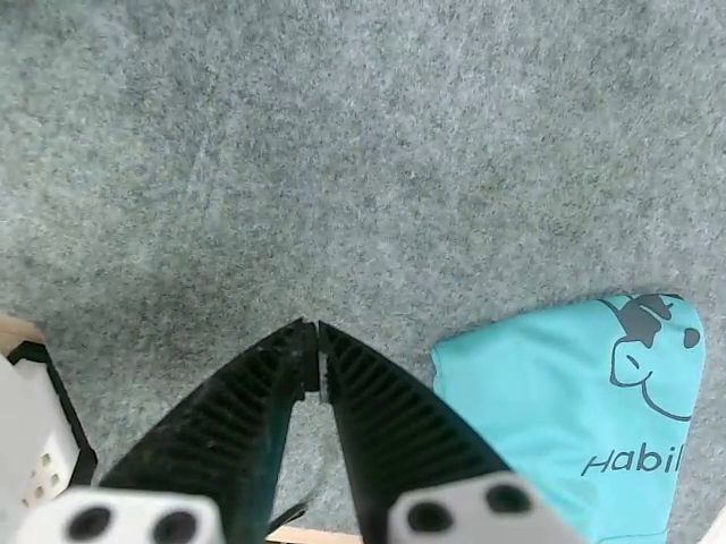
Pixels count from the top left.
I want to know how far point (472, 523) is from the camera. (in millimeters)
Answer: 72
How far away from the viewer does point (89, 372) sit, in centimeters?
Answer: 21.4
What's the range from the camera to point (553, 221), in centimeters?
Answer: 24.1
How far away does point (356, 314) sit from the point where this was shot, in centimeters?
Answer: 23.4
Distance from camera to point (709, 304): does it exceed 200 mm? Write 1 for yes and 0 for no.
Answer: 1
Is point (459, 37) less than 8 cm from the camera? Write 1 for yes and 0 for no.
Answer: 0
